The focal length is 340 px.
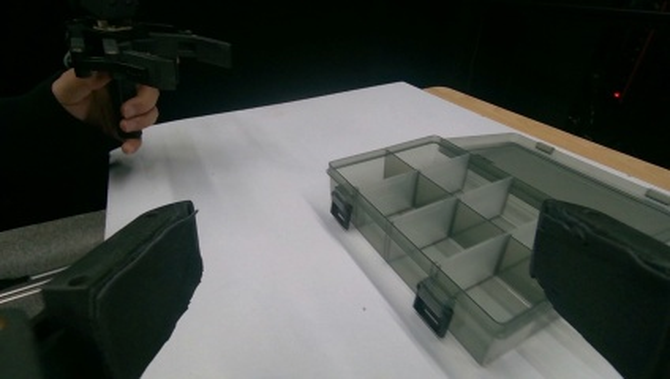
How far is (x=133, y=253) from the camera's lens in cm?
6.4

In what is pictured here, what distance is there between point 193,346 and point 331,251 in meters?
0.12

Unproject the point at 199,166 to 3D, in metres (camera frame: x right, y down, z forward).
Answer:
(-0.154, -0.026, 0.393)

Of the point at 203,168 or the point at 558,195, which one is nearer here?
the point at 558,195

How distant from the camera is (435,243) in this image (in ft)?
0.93

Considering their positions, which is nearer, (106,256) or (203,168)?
(106,256)

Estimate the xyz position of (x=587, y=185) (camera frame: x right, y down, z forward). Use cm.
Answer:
(26.0, -0.4, 35.1)

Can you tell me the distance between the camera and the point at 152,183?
1.192 ft

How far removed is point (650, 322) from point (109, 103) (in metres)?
0.44

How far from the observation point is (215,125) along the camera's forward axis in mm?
492

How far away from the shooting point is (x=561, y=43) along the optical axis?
118.2cm

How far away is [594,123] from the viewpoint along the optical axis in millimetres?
1600

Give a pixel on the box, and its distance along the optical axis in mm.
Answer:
(443, 213), 269 mm

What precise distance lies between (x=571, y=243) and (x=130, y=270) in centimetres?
8.7

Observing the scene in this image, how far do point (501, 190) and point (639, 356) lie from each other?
9.82 inches

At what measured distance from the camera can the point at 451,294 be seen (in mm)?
197

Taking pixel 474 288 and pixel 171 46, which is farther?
pixel 171 46

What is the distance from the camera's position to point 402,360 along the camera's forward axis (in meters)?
0.20
